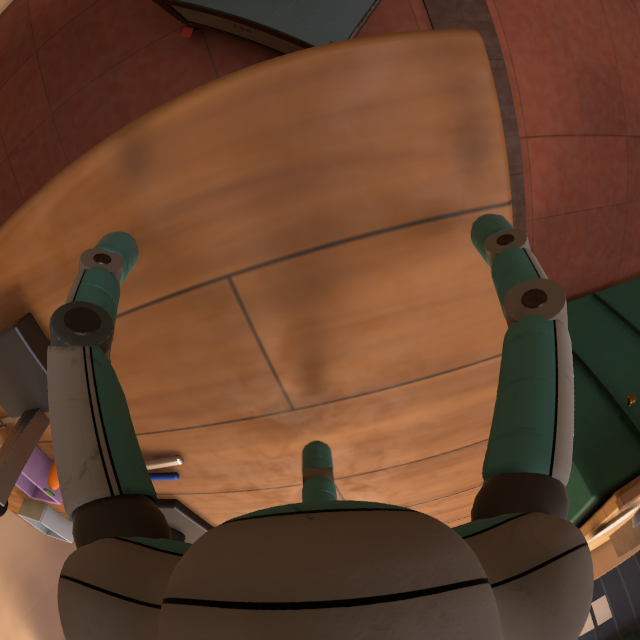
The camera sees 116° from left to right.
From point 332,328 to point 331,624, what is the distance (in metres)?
0.187

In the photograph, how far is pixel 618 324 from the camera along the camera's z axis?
0.838m

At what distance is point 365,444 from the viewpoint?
0.892ft

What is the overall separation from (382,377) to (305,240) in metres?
0.116

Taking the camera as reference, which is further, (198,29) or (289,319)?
(198,29)

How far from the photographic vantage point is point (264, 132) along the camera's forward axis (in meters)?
0.140

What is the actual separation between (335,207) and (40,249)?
0.209 metres

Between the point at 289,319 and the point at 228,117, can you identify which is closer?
the point at 228,117

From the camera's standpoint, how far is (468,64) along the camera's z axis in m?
0.117

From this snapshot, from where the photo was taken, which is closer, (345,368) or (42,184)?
(345,368)

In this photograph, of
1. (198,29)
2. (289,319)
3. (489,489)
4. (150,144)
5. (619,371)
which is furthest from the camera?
(619,371)

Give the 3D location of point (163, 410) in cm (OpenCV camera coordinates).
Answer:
(-13.5, 7.8, 24.3)

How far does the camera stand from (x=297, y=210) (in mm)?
163

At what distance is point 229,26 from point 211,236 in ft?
2.378

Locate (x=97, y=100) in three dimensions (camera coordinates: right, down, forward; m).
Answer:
(-0.707, -0.698, 0.658)

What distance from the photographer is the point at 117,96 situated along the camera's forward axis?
2.181 ft

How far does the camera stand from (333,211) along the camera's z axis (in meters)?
0.164

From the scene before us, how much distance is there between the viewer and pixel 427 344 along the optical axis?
21.3cm

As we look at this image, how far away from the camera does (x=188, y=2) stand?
0.363m

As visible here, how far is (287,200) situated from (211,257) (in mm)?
55

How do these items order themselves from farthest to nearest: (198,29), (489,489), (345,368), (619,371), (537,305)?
1. (619,371)
2. (198,29)
3. (345,368)
4. (537,305)
5. (489,489)

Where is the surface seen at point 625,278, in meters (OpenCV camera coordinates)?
(1.524, -0.207, 1.048)

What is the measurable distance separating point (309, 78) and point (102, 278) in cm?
13.1
